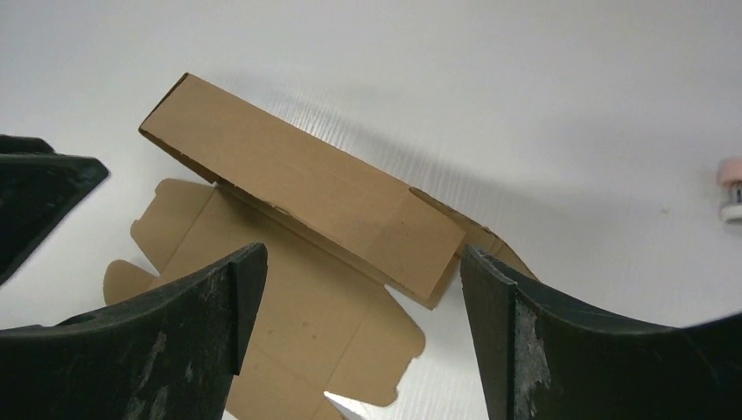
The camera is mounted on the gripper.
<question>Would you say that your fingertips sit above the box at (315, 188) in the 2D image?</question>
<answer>no</answer>
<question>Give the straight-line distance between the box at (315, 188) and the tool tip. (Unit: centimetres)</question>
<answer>7.5 centimeters</answer>
